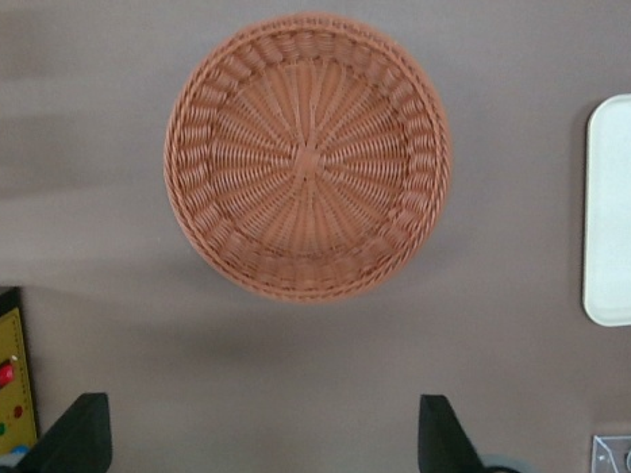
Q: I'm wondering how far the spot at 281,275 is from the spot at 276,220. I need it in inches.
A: approx. 2.4 inches
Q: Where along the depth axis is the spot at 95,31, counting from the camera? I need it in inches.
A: approx. 22.0 inches
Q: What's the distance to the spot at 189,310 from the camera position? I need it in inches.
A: approx. 24.5 inches
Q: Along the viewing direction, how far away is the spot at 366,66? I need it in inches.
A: approx. 21.4 inches
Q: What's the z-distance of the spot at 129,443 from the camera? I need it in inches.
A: approx. 25.8 inches
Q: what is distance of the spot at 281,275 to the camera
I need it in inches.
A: approx. 22.8 inches
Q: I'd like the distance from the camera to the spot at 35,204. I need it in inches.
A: approx. 23.4 inches
